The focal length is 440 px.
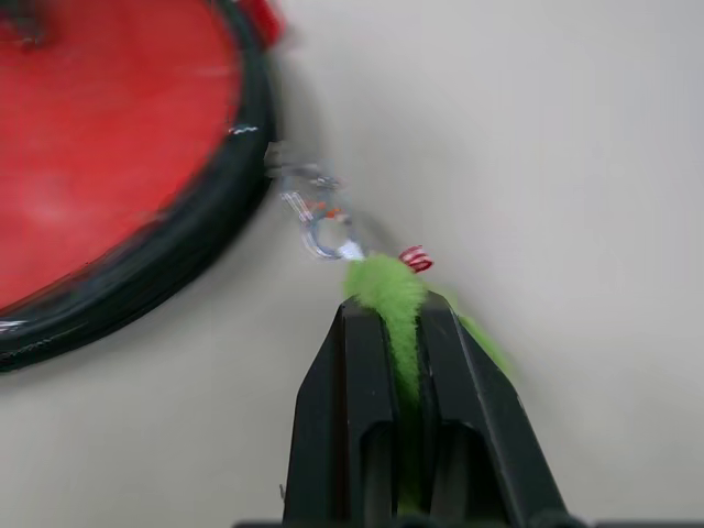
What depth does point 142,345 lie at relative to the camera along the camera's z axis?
0.135 m

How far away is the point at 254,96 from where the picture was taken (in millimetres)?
153

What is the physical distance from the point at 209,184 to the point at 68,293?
0.172ft

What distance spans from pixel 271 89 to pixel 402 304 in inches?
4.46

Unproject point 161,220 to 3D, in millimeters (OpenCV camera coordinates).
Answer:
(-58, -14, 135)

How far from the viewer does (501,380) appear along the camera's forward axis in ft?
0.218

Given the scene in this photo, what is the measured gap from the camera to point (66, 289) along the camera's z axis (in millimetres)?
127

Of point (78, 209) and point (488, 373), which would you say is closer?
point (488, 373)

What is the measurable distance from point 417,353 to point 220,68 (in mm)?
133

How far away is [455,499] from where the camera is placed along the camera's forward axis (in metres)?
0.063

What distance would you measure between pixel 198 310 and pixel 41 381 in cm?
4.9

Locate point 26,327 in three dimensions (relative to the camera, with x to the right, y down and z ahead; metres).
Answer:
(-0.092, 0.018, 0.123)

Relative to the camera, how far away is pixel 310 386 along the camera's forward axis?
0.067 meters

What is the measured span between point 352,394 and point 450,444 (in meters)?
0.015

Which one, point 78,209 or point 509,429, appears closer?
point 509,429

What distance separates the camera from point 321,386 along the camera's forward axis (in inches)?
2.65

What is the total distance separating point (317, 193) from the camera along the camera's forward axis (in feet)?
0.498

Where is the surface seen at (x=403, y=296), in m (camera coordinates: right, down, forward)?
(0.010, 0.006, 0.080)

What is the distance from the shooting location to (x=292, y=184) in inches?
6.03

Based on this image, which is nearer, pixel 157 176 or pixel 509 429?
pixel 509 429

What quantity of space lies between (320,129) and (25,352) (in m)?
0.120
